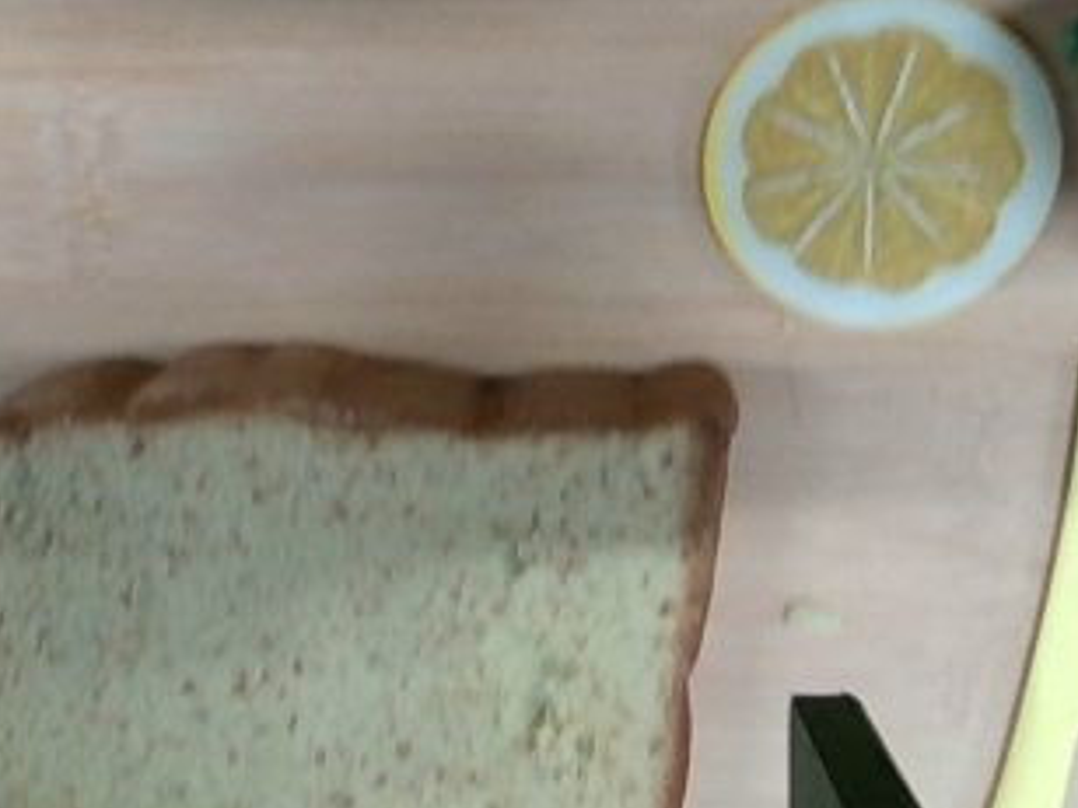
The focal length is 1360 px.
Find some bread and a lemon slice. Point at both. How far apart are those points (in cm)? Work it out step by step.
Bread: at (302, 620), depth ≈ 24.3 cm
Lemon slice: at (883, 134), depth ≈ 22.2 cm
Gap in the image plane ≈ 13.0 cm
Depth gap = 24.3 - 22.2 = 2.1 cm
Straight-line distance = sqrt(gap in the image plane^2 + depth gap^2) = sqrt(13.0^2 + 2.1^2) = 13.2 cm
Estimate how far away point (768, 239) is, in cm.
22.9
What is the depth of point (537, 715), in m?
0.25
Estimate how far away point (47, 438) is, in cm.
23.2
